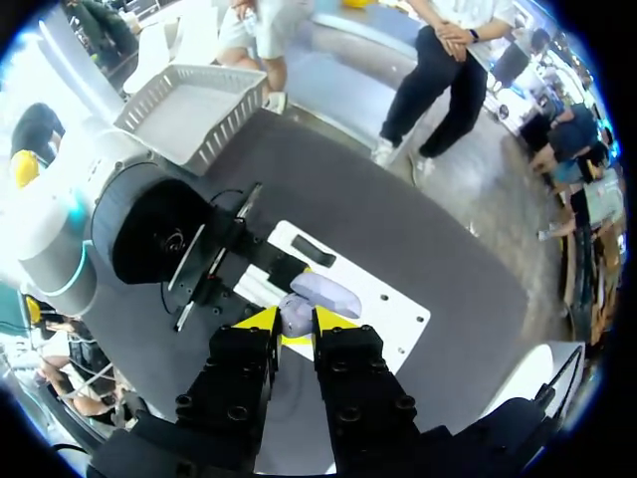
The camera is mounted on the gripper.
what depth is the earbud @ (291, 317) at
0.106 m
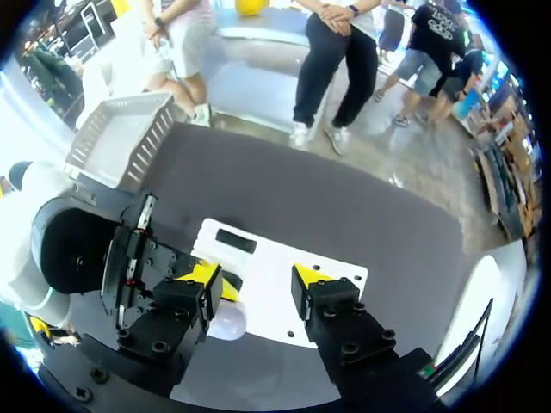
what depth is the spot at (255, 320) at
0.242 m
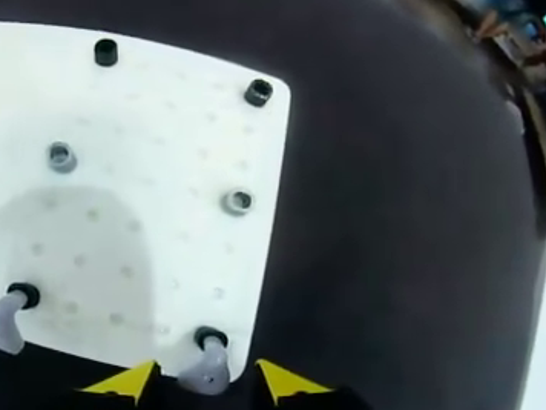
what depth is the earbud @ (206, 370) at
0.092 m
